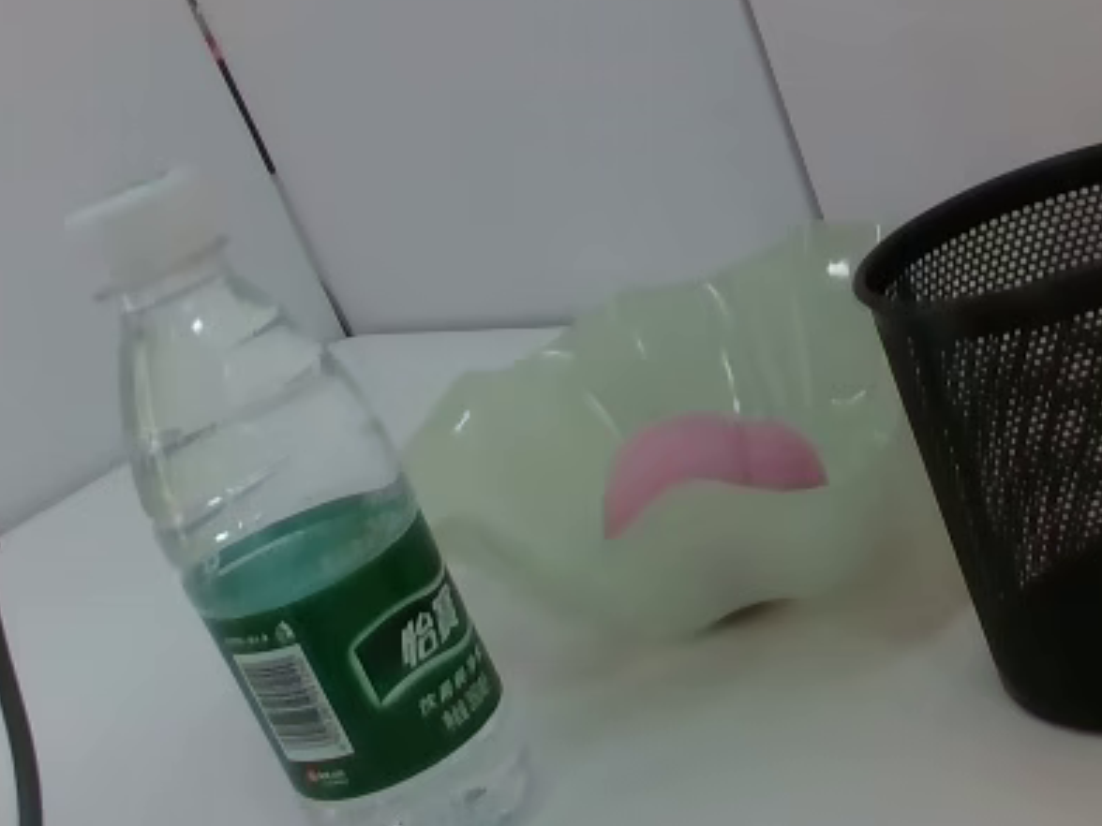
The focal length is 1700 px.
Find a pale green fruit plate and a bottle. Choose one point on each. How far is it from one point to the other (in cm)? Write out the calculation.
Pale green fruit plate: at (543, 425), depth ≈ 57.9 cm
Bottle: at (319, 622), depth ≈ 39.4 cm
Difference in the image plane ≈ 7.6 cm
Depth difference = 57.9 − 39.4 = 18.5 cm
Straight-line distance = √(difference in the image plane² + depth difference²) = √(7.6² + 18.5²) = 20.0 cm
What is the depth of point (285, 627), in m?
0.394
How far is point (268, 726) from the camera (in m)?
0.415
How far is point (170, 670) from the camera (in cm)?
61.8
